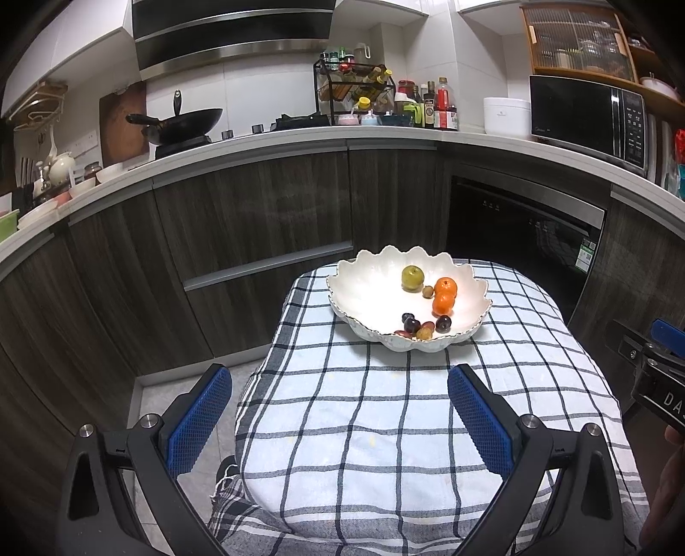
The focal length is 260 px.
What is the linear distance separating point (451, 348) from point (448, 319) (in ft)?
0.16

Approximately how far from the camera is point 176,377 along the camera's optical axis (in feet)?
2.94

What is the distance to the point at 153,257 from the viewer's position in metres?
0.65

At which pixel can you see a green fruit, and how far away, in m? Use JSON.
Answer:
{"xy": [412, 278], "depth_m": 0.499}

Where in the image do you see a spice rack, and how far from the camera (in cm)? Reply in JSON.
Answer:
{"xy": [355, 85], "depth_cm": 92.7}

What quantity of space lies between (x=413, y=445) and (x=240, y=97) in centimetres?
137.9

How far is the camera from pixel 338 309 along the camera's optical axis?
394mm

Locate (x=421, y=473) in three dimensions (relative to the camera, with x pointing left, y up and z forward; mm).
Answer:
(-89, -197, 226)

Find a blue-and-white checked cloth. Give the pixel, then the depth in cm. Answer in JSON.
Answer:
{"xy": [385, 427], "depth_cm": 28.4}

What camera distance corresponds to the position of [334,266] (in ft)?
2.08

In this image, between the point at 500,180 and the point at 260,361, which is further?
the point at 260,361

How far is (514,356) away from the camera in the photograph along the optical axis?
0.35 metres

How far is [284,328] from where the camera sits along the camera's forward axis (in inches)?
17.46

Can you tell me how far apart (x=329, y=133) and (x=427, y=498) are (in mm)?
819

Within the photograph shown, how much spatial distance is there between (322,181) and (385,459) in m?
0.73

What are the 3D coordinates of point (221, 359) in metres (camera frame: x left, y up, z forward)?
(0.460, -0.266, 0.934)

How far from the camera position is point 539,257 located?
1.977 ft

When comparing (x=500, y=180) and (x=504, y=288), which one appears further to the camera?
(x=500, y=180)

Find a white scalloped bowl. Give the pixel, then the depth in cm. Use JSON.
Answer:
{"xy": [364, 295], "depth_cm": 50.8}

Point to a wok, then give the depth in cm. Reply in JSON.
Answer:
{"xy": [180, 122], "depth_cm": 60.8}

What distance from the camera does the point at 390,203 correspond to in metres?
0.87

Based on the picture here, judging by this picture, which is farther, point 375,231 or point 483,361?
point 375,231
